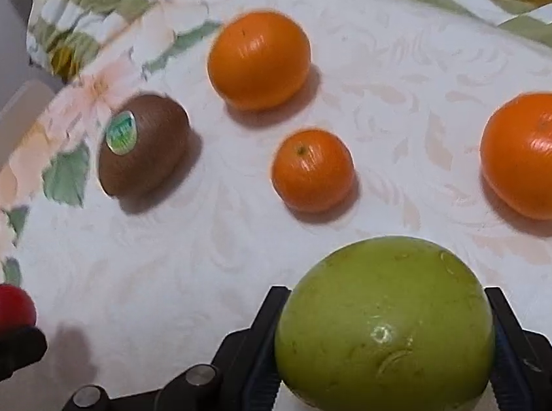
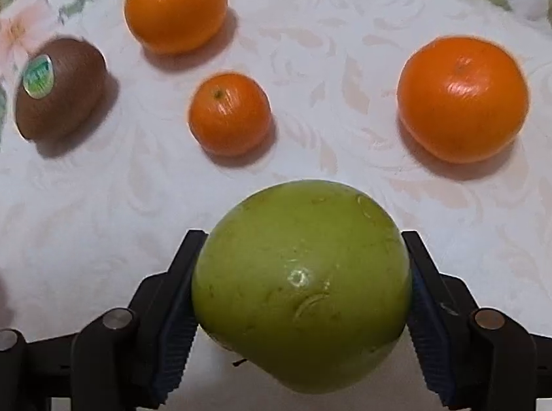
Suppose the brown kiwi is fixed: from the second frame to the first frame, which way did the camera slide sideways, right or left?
Left.
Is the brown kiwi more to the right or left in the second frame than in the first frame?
Left.
